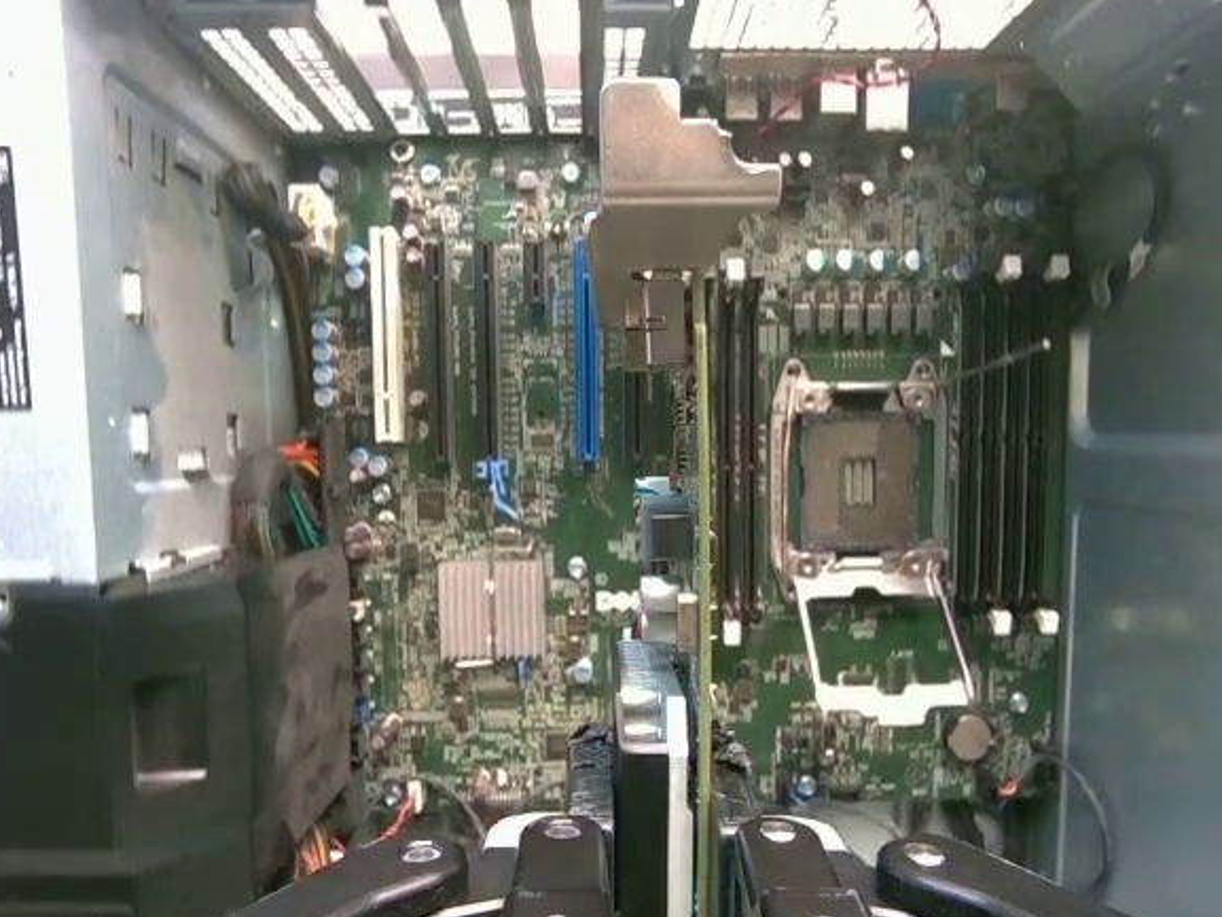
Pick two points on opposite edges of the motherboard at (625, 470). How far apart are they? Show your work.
Physical span ≈ 31.0 cm
Edge pixels: (336, 493), (1062, 436)
Apparent span = sqrt((1062 - 336)^2 + (493 - 436)^2) = 728 px
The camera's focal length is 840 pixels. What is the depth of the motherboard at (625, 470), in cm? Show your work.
Depth = focal length * physical span / apparent span = 840 * 31.0 / 728 = 35.8 cm
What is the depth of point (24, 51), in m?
0.20
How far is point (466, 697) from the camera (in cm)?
36.2
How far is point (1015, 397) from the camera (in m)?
0.36
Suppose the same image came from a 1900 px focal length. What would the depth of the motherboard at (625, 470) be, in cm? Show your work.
Depth = focal length * physical span / apparent span = 1900 * 31.0 / 728 = 80.9 cm
